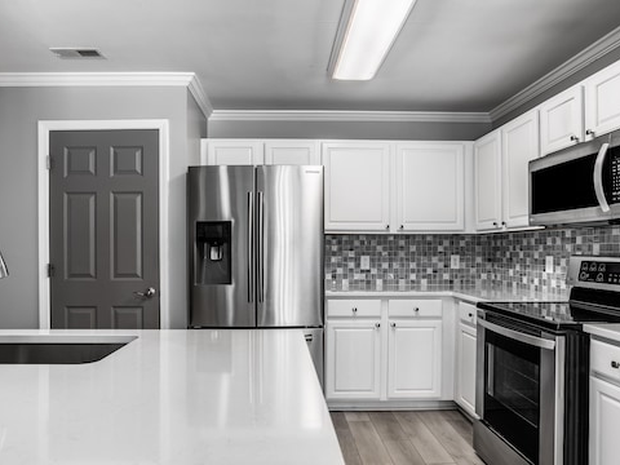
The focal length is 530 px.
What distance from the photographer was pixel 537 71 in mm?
3501

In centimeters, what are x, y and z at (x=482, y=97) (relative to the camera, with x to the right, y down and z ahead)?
(132, -103, 408)

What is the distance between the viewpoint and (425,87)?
3799mm

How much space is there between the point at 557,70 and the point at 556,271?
1299 millimetres

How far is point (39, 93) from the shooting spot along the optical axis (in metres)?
3.53

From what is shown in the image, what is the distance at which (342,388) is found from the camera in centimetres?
395

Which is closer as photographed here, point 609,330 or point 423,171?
point 609,330

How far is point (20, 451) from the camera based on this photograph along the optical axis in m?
0.85

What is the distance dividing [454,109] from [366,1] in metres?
2.38

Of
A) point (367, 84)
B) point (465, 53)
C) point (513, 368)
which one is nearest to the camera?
point (513, 368)

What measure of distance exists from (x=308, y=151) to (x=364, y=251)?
100 centimetres

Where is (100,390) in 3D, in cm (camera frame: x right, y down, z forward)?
(-48, 36, 119)

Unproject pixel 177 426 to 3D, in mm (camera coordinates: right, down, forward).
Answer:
(-243, 357, 967)

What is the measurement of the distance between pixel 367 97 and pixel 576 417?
263 cm

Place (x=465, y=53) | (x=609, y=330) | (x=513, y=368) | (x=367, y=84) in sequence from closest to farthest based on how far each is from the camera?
(x=609, y=330)
(x=513, y=368)
(x=465, y=53)
(x=367, y=84)

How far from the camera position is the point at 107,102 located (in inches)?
139

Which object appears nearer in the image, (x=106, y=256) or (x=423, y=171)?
(x=106, y=256)

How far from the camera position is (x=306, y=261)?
3.55 m

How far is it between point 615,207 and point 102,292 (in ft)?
9.83

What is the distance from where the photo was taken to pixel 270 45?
9.86 ft

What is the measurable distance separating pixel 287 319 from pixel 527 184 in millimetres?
1730

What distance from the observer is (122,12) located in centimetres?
258

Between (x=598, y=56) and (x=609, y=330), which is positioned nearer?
(x=609, y=330)
